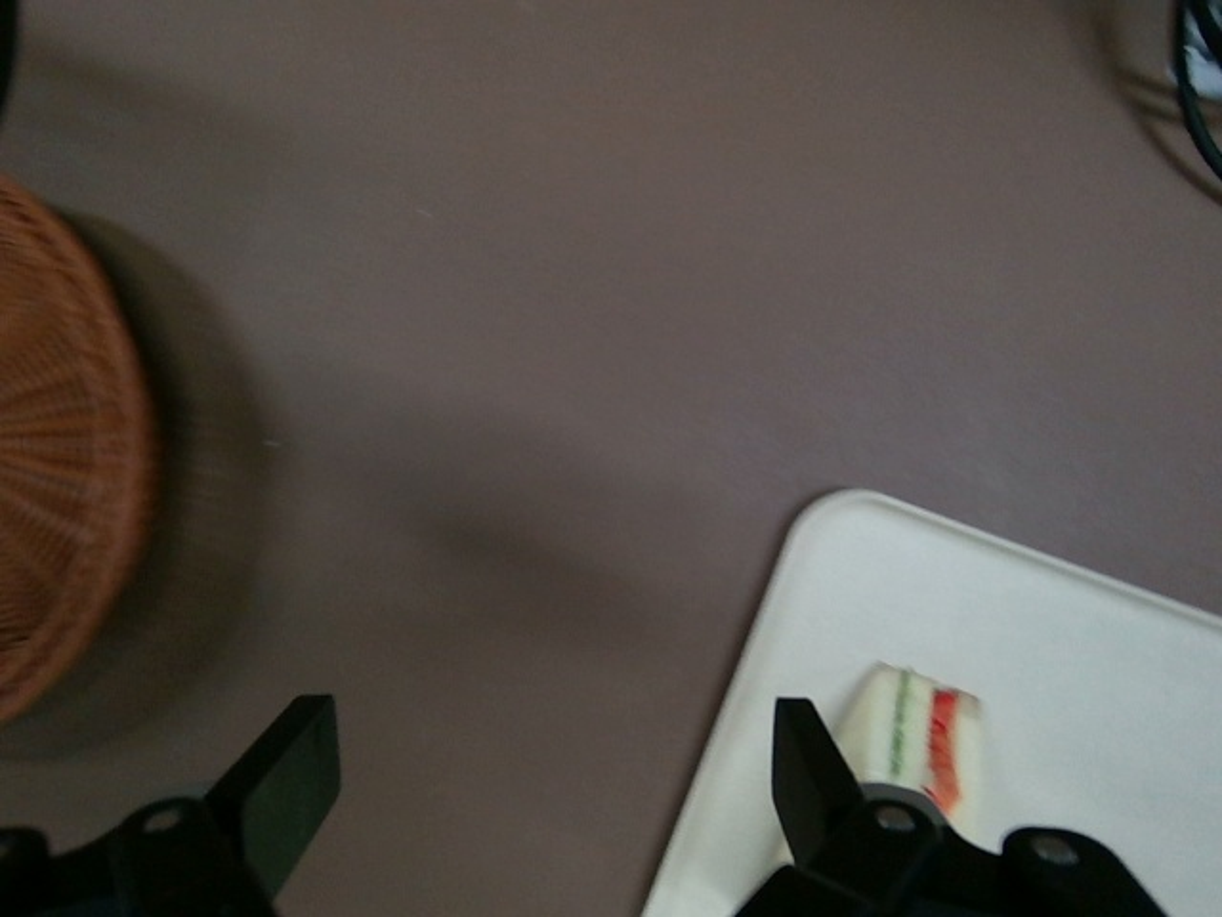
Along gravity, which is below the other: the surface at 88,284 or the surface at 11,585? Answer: The surface at 11,585.
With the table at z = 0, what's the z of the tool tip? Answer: 202 millimetres.
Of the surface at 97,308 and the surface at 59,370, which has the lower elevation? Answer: The surface at 59,370.
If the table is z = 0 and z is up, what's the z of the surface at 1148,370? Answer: 0 millimetres.
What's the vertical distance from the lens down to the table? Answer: 363 millimetres.
